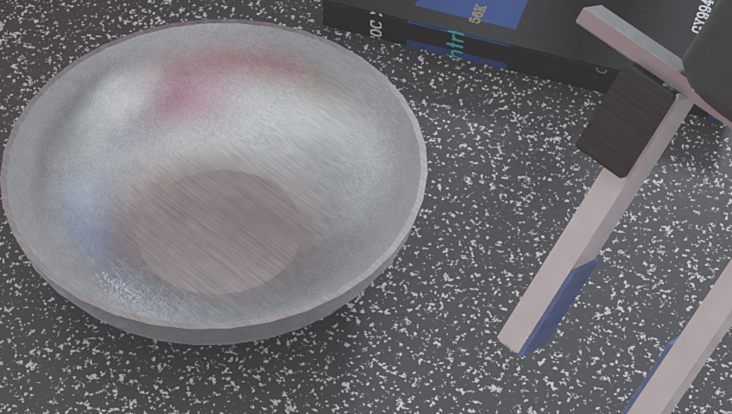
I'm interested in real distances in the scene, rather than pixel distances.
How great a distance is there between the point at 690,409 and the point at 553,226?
121 mm

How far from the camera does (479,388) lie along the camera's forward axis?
0.821 metres

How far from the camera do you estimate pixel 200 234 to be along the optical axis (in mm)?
875

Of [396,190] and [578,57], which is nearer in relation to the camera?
[396,190]

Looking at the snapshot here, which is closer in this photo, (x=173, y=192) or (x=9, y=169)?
(x=9, y=169)

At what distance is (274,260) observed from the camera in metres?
0.865

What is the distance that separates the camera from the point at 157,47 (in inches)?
35.66

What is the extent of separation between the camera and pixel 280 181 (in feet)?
2.948

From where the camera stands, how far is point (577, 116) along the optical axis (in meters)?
0.938

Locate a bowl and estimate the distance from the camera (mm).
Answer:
[214,180], 899 mm

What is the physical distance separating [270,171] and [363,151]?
49 millimetres

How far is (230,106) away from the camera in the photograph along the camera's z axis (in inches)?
36.08

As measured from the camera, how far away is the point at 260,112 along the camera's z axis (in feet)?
3.003

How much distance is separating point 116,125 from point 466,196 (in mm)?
176

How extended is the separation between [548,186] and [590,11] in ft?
1.072

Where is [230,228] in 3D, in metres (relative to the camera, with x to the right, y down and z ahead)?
(-0.065, 0.010, 0.878)

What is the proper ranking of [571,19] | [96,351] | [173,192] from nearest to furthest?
1. [96,351]
2. [173,192]
3. [571,19]

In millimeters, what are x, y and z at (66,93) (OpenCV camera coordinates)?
(-145, -55, 885)
